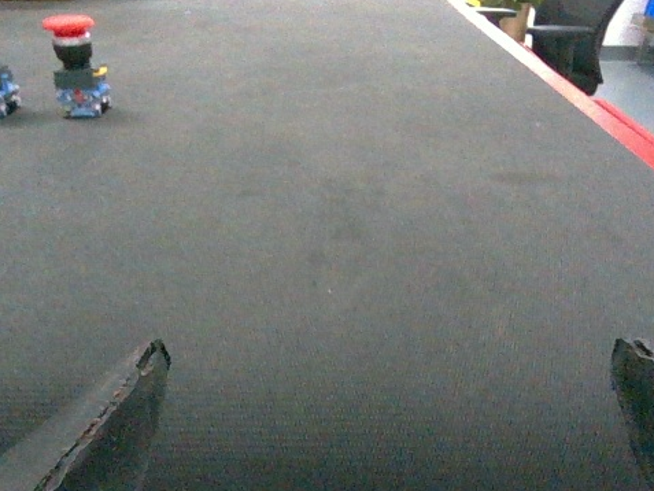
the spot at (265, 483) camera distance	21.0 centimeters
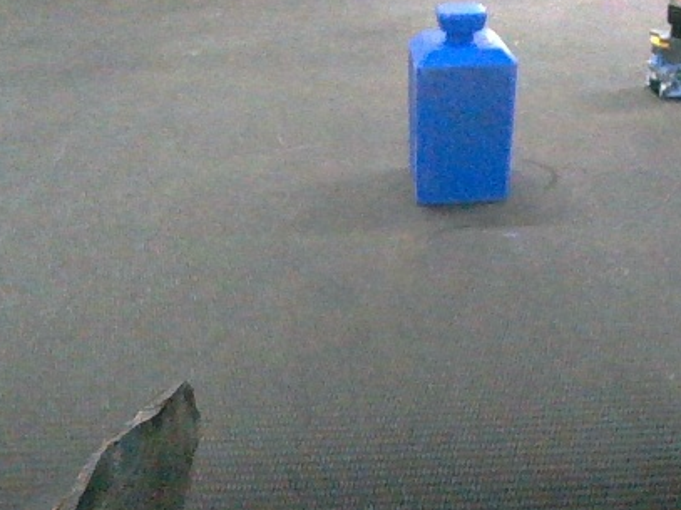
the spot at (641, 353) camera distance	23.3 centimeters
